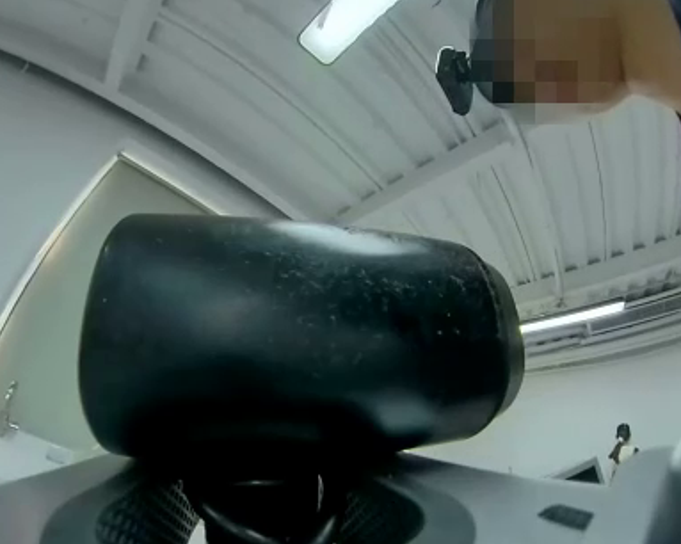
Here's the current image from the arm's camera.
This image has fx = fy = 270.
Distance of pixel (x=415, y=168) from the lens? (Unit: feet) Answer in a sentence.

Pixel (x=415, y=168) lies at roughly 6.4 ft from the camera.

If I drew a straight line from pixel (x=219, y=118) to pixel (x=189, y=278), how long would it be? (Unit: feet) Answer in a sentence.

The distance of pixel (x=219, y=118) from pixel (x=189, y=278) is about 6.7 ft.

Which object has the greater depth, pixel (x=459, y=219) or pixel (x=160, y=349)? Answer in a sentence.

Between pixel (x=459, y=219) and pixel (x=160, y=349), the more distant from the lens is pixel (x=459, y=219).

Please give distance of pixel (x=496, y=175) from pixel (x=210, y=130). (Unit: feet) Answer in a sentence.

The real-world distance between pixel (x=496, y=175) and pixel (x=210, y=130) is approximately 6.6 ft.

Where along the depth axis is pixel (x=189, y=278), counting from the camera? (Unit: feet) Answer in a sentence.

Pixel (x=189, y=278) sits 0.2 ft from the camera.

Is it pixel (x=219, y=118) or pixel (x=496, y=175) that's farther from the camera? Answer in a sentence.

Between pixel (x=219, y=118) and pixel (x=496, y=175), the object deeper in the scene is pixel (x=496, y=175).

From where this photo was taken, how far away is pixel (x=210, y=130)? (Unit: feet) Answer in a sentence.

Judging by eye, pixel (x=210, y=130) is 5.4 ft from the camera.

